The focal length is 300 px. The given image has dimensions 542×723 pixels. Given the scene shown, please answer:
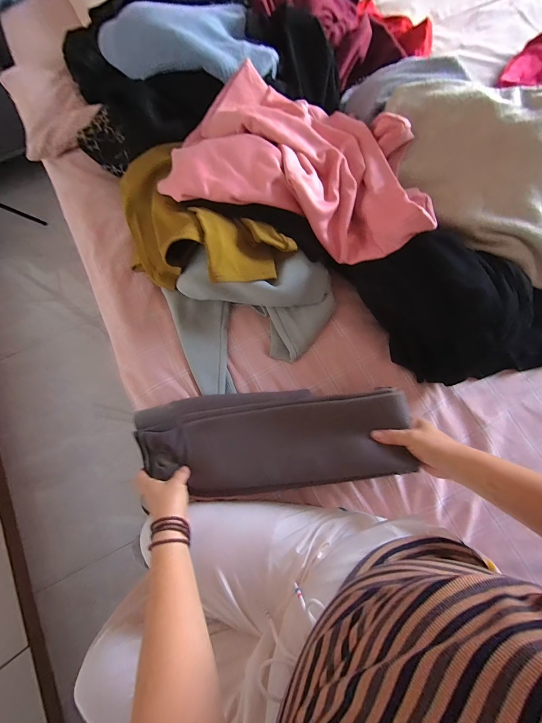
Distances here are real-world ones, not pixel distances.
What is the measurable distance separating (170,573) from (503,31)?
4.922ft

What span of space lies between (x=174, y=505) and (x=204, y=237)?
421 millimetres

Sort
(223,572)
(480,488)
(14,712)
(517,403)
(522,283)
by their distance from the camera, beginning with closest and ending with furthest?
(480,488) < (223,572) < (522,283) < (517,403) < (14,712)

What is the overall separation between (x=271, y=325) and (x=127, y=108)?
1.638 feet

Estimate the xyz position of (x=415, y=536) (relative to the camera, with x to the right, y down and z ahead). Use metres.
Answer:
(0.191, 0.231, 0.394)

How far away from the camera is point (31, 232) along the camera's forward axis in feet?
4.26

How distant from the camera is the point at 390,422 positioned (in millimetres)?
473

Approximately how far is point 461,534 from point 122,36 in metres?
1.10

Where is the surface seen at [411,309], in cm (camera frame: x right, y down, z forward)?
(25.2, -9.3, 54.0)

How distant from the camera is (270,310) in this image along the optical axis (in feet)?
1.98

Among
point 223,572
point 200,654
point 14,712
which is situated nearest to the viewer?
point 200,654

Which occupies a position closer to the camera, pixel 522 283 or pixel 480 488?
pixel 480 488

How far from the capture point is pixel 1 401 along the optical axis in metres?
1.14

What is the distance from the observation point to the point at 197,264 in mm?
550

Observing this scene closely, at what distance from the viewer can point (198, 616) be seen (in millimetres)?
354

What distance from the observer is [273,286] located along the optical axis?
54.5 centimetres

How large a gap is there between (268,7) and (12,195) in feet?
4.16

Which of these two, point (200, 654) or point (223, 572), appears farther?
point (223, 572)

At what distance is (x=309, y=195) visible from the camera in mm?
508

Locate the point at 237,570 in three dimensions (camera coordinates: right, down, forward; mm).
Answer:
(-50, 308, 438)

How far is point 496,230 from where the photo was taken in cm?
51.2

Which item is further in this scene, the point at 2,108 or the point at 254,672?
the point at 2,108

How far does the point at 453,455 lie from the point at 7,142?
183.9 cm
